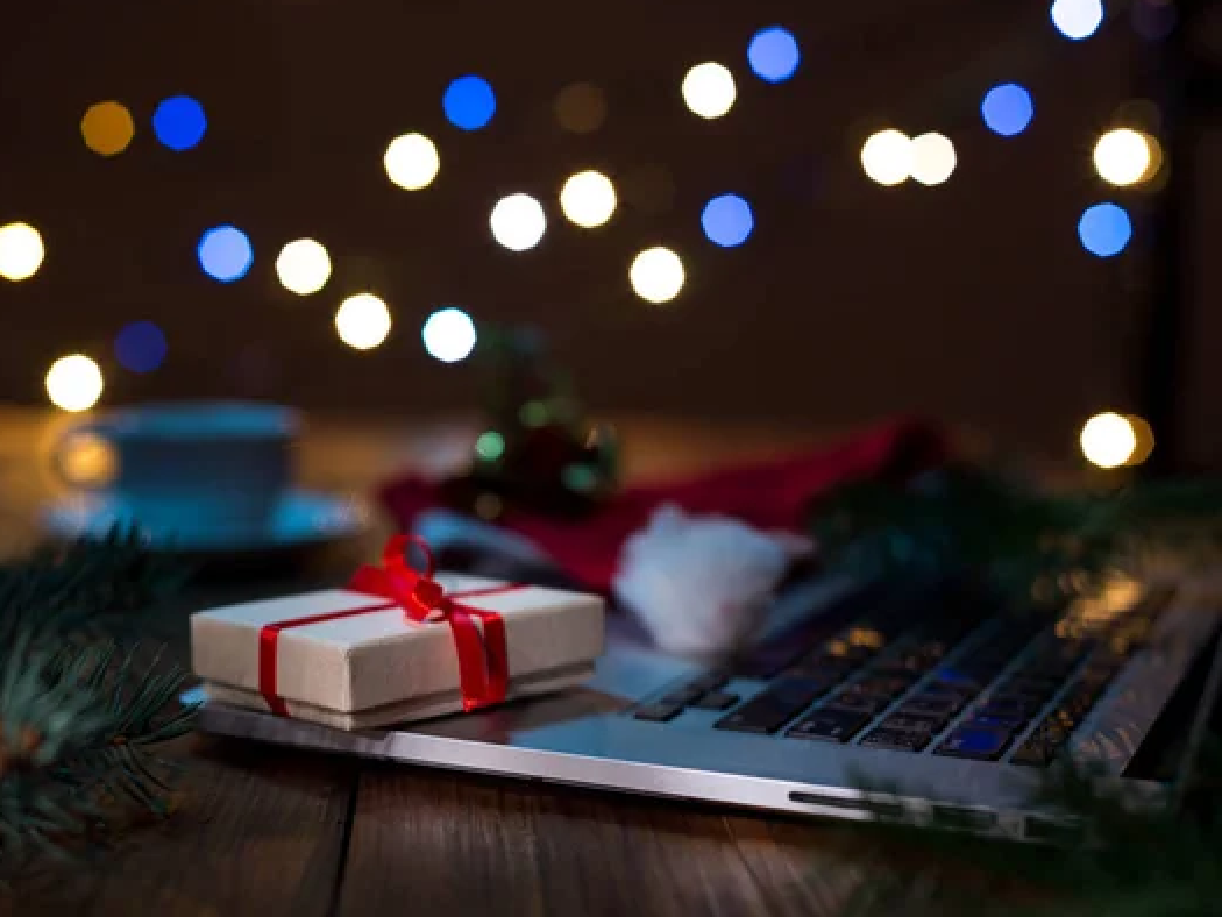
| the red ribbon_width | 7.6cm |
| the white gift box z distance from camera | 69.2cm |
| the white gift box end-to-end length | 12.7cm |
